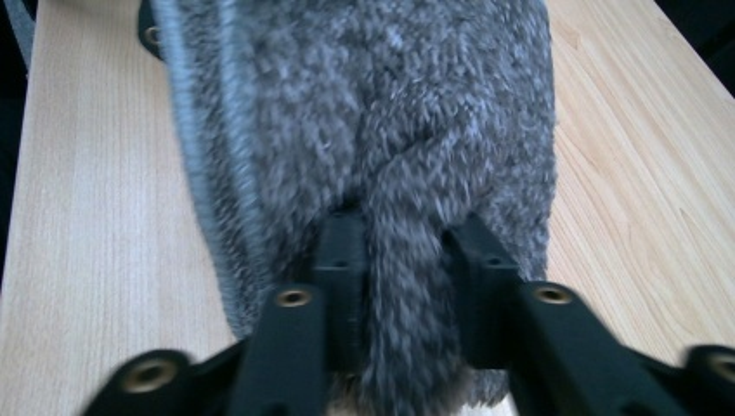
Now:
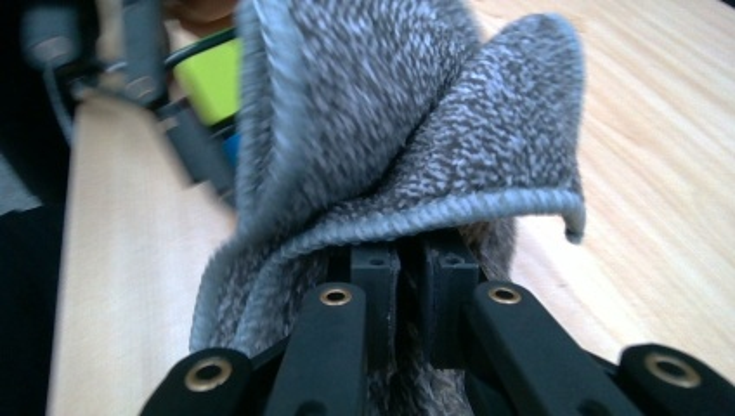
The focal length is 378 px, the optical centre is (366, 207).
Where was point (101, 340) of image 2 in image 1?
[57, 269]
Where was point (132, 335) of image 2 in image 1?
[92, 269]
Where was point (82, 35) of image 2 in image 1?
out of view
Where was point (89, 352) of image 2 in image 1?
[43, 280]
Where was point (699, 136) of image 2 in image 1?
[646, 174]
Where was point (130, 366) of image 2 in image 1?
[89, 301]
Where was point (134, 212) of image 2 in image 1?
[102, 137]
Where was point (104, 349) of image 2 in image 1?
[61, 279]
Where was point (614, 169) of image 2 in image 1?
[572, 189]
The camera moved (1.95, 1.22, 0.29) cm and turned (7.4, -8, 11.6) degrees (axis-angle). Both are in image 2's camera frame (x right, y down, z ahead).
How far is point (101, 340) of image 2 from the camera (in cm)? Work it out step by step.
In image 1: (57, 269)
Lens distortion: small
Without the rotation = (57, 269) rotated by (-7.4, 8, -11.6) degrees = (148, 365)
Disparity in x = 148 - 101 = 47 px
Pixels from centre = 148 - 366 = -218 px
Depth = (focal length * move right - pixels from centre * move ahead) / disparity = (378 * 1.95 - (-218) * 0.29) / 47 = (737.1 - (-63.22)) / 47 = 800.32 / 47 = 17.0 cm
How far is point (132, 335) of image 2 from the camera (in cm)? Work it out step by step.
In image 1: (92, 269)
Lens distortion: small
Without the rotation = (92, 269) rotated by (-7.4, 8, -11.6) degrees = (178, 360)
Disparity in x = 178 - 132 = 46 px
Pixels from centre = 178 - 366 = -188 px
Depth = (focal length * move right - pixels from centre * move ahead) / disparity = (378 * 1.95 - (-188) * 0.29) / 46 = (737.1 - (-54.52)) / 46 = 791.62 / 46 = 17.2 cm
